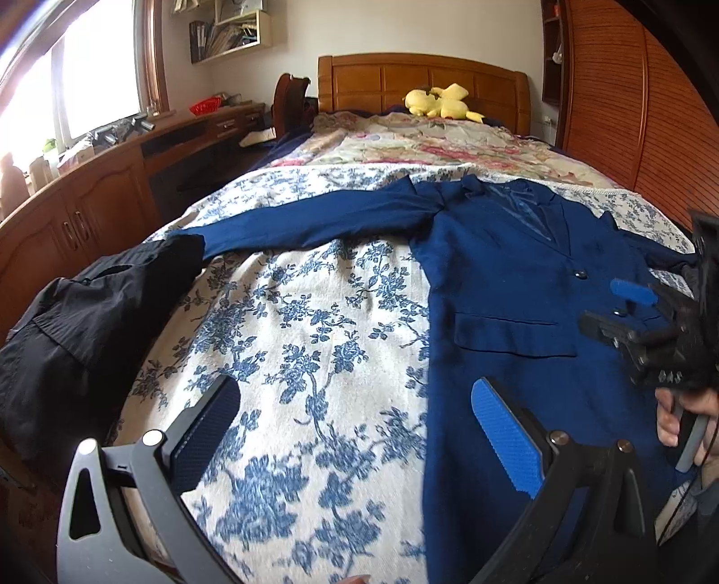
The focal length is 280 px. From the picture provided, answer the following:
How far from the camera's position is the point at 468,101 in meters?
1.348

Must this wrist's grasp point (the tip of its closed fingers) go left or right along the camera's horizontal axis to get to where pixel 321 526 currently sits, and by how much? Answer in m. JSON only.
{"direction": "left", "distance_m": 0.019}

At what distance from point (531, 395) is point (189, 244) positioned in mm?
392

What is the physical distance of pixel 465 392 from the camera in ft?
0.562

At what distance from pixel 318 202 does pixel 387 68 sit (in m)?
1.615

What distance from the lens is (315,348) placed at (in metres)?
0.230

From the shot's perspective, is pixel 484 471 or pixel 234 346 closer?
pixel 484 471

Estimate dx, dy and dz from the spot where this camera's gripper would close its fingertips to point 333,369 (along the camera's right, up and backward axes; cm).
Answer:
(-1.8, -2.0, -8.1)

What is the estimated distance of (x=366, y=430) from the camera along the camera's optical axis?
0.165 meters

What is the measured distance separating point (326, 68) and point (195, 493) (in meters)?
2.049

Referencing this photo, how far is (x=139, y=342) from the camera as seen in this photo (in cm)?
20.7

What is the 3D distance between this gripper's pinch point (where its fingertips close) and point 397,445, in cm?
6.8

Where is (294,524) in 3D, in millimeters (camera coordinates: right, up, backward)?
(-34, -124, -112)

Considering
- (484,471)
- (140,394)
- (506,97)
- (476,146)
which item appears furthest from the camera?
(506,97)

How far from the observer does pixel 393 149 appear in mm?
872

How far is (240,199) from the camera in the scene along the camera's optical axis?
53.2cm

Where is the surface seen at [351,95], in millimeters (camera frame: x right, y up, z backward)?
(-33, 1311, -1430)

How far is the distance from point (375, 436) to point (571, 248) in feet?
1.406

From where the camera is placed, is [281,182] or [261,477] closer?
[261,477]

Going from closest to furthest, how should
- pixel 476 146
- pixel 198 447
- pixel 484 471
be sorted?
1. pixel 198 447
2. pixel 484 471
3. pixel 476 146

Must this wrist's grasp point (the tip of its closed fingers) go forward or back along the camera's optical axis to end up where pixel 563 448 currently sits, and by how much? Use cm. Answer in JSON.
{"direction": "back", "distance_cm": 7.5}

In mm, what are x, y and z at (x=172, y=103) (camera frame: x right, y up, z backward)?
(-1140, 1212, -1101)

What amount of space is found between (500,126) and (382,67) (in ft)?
2.753

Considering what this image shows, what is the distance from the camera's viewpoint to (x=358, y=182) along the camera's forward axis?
564 mm

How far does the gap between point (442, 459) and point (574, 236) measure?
0.476 meters

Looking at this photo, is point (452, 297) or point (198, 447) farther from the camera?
point (452, 297)

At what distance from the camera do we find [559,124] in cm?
108.3
